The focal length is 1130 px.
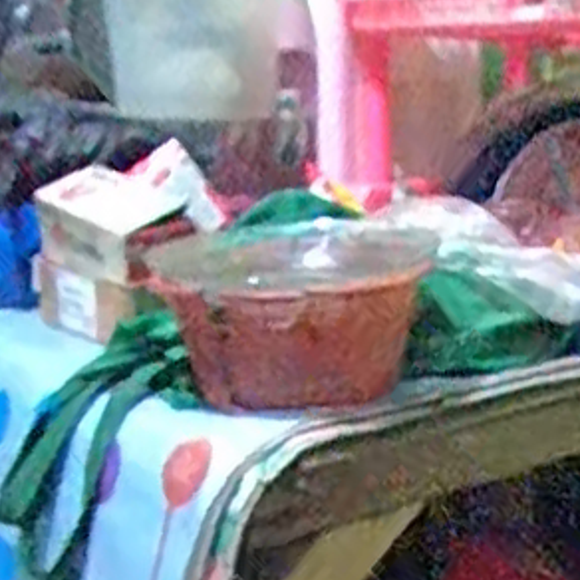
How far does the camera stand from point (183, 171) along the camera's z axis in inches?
44.78

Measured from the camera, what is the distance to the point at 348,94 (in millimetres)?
1233

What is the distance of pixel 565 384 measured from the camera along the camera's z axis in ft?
2.88

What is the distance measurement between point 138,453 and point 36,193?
1.228ft

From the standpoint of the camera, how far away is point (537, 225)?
112.2 centimetres

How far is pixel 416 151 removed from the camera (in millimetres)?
1319

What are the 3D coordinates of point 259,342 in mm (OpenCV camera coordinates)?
(-21, 36, 785)

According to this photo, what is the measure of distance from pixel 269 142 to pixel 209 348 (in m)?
0.53

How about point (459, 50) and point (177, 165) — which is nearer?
point (177, 165)

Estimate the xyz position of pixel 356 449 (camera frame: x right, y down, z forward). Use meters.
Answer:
(0.044, 0.107, 0.752)

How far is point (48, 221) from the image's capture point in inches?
40.48

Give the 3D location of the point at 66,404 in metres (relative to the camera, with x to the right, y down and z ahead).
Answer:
(-0.171, 0.088, 0.884)

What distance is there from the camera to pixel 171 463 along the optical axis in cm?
77.5

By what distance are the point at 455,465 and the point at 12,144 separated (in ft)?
1.88

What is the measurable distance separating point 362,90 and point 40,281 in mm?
399

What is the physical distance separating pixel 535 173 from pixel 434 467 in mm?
440

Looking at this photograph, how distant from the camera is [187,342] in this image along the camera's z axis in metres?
0.86

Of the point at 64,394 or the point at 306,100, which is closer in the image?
the point at 64,394

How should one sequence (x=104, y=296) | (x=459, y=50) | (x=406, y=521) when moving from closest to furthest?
(x=406, y=521)
(x=104, y=296)
(x=459, y=50)

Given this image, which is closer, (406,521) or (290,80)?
(406,521)

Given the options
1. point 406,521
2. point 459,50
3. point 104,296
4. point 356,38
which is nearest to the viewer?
point 406,521

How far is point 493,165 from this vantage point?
3.835 feet

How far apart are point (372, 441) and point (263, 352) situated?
9.9cm
